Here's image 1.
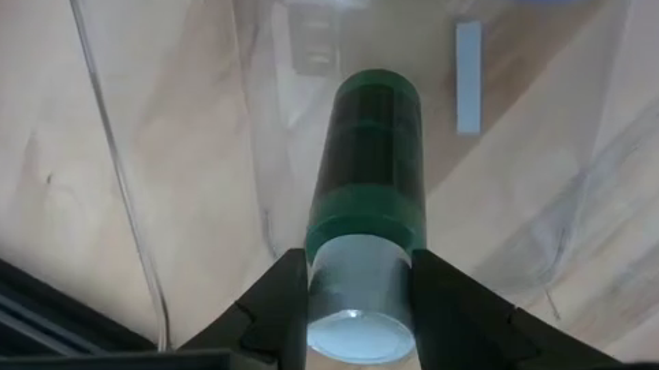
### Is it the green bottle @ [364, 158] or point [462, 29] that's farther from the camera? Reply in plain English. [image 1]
Point [462, 29] lies farther out.

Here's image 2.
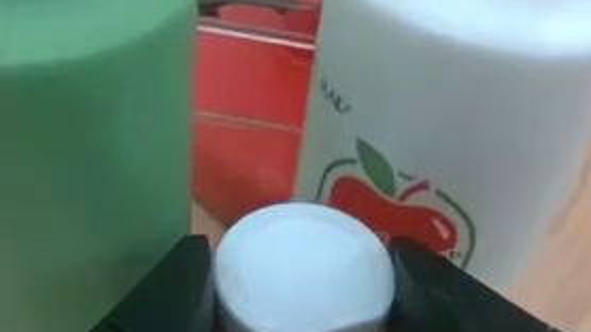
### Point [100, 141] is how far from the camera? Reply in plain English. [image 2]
It's roughly 9.3 centimetres from the lens.

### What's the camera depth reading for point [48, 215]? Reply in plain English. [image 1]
Depth: 24.3 centimetres.

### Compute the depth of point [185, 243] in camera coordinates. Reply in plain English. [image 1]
Approximately 23.8 centimetres.

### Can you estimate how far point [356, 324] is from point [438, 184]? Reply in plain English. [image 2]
My estimate is 2.8 centimetres.

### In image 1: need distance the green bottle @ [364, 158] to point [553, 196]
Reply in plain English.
Somewhere around 11.8 centimetres.

